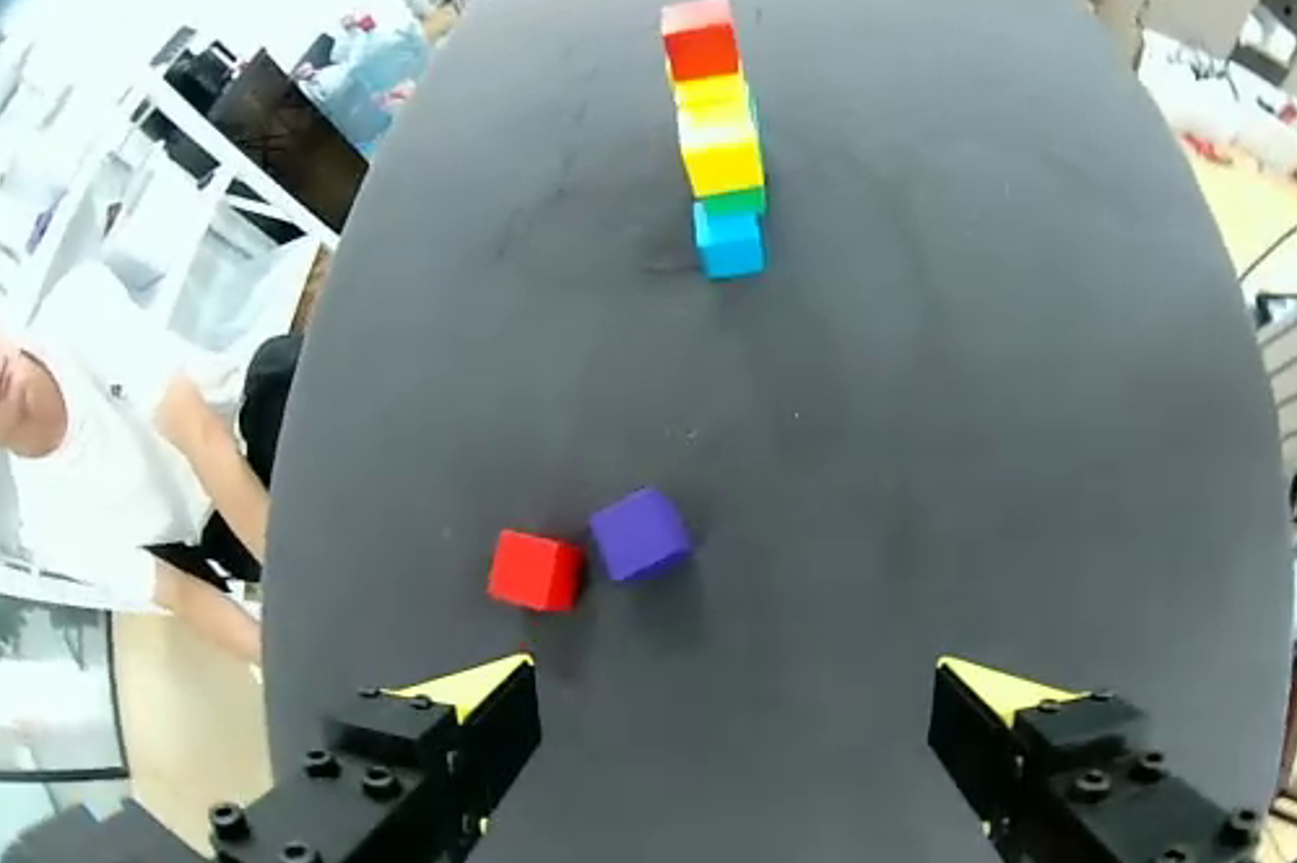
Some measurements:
Grasp planning: width of the purple cube at (640, 534)? I need it in cm. Just the number.
=> 3.7
What's the depth of the purple cube at (640, 534) in this frame? I need it in cm. Just the number.
=> 22.2
